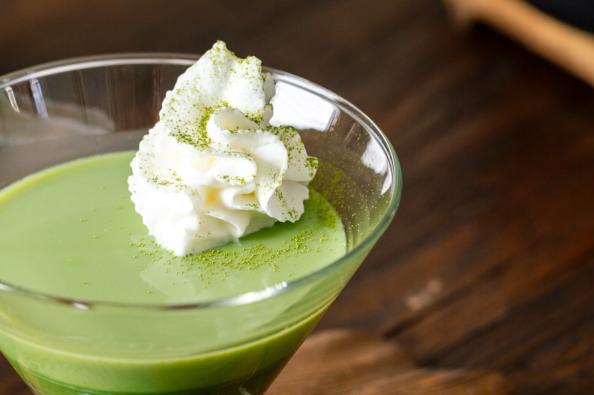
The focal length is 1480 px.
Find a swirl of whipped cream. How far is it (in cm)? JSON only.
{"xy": [218, 158], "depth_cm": 29.4}
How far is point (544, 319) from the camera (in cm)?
38.3
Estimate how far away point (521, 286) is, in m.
0.396
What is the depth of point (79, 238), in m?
0.299
